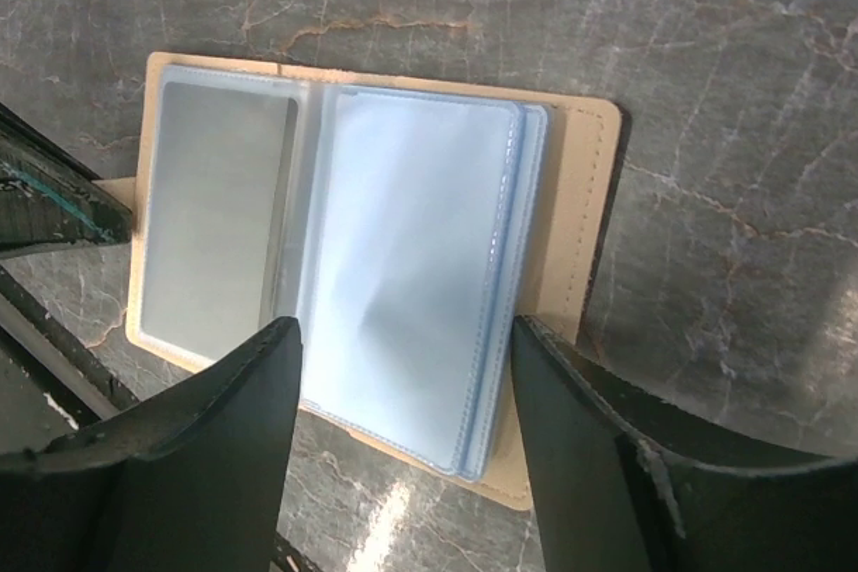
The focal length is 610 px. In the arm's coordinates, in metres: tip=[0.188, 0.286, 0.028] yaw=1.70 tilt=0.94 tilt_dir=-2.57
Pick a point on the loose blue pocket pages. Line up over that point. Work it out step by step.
Loose blue pocket pages: pixel (415, 271)
Where the gripper would land: (429, 322)
Gap right in the image ~ -0.004 m
Gap up in the image ~ 0.013 m
Image right, in the arm's axes = (cos(yaw), sin(yaw)) = (cos(1.70), sin(1.70)) = (-0.129, 0.992)
Image up, in the arm's axes = (-sin(yaw), cos(yaw)) = (-0.992, -0.129)
Move = gap right * image right + gap up * image up = -0.004 * (-0.129, 0.992) + 0.013 * (-0.992, -0.129) = (-0.012, -0.006) m
New position = tip + move = (0.188, 0.286) + (-0.012, -0.006) = (0.176, 0.280) m
Distance to move = sqrt((-0.012)**2 + (-0.006)**2) = 0.013 m
Lined up before the move (within 0.02 m)? 0.013 < 0.02, so yes
